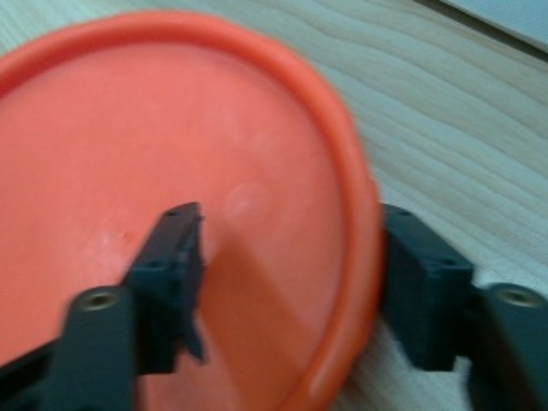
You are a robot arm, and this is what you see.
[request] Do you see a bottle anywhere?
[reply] no
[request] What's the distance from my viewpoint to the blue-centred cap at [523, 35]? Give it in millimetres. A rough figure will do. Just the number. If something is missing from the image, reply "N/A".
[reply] N/A
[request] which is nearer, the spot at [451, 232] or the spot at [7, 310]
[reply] spot at [7, 310]
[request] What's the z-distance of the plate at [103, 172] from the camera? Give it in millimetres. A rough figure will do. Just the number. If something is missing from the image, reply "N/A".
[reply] 117
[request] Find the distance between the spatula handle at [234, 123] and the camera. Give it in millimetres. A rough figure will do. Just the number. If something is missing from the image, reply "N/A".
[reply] N/A
